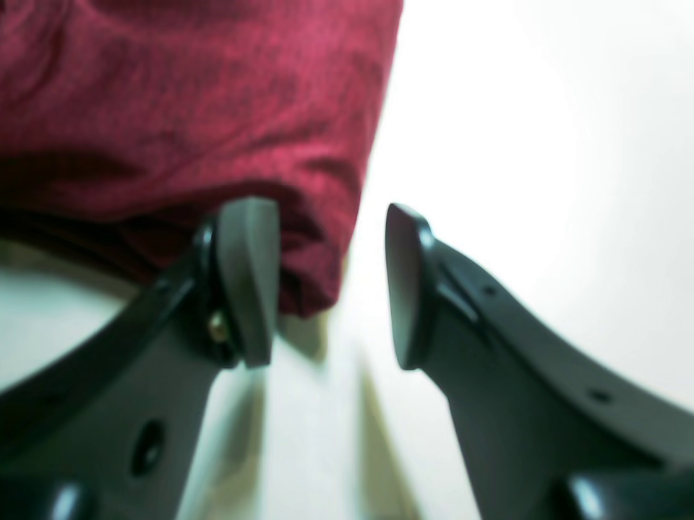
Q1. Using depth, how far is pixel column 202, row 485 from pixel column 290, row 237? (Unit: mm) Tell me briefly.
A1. About 86 mm, straight-line.

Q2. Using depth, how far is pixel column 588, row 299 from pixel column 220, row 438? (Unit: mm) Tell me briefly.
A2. About 135 mm, straight-line.

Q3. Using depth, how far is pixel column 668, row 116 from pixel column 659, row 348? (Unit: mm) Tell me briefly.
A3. About 99 mm, straight-line.

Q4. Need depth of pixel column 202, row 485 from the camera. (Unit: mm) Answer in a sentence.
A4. It's roughly 127 mm from the lens.

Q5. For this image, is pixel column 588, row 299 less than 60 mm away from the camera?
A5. Nope.

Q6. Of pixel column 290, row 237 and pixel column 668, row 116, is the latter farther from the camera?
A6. Yep.

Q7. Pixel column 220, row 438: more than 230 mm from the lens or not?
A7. Nope.

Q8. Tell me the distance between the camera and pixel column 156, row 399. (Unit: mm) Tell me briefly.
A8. Around 68 mm.

